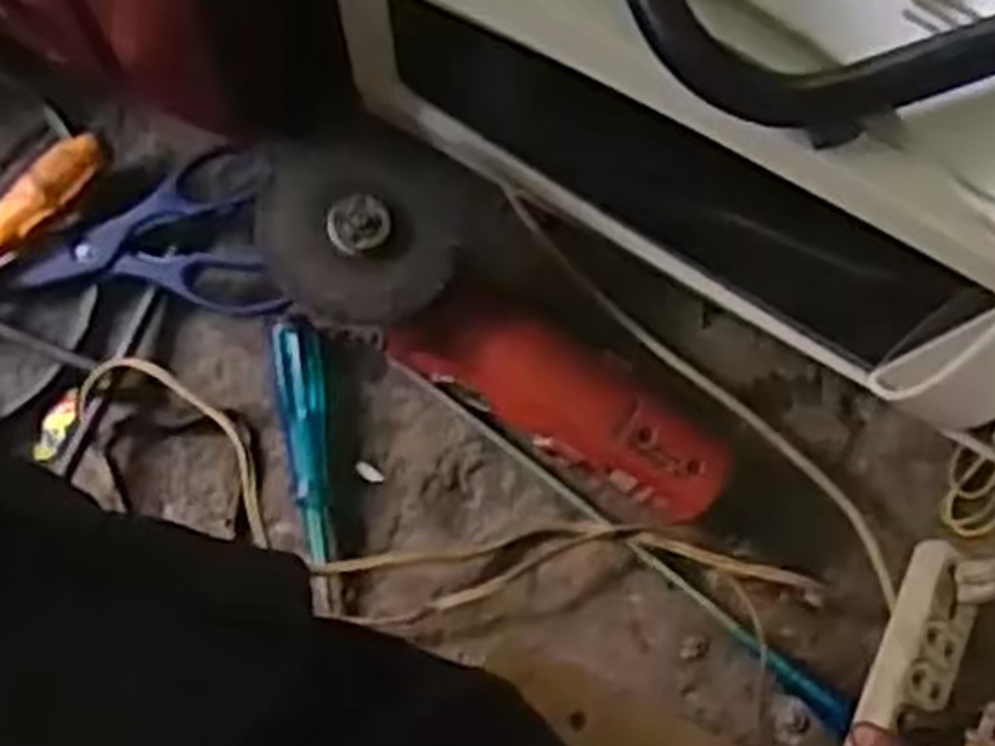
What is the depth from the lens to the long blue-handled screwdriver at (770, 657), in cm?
71.6
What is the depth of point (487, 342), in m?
0.638
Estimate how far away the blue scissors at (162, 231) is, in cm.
69.0
